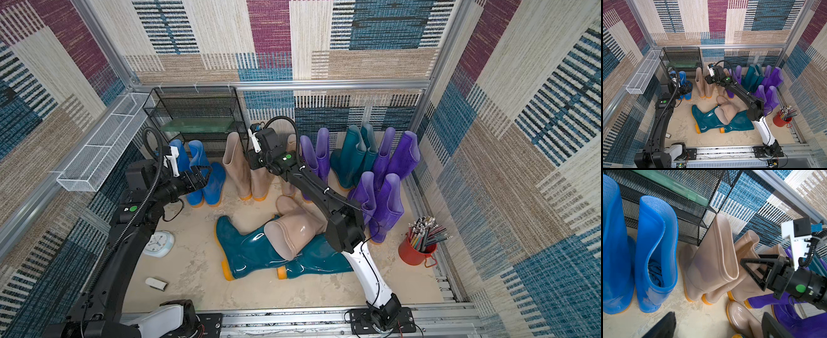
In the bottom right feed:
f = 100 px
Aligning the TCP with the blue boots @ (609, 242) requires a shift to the left.
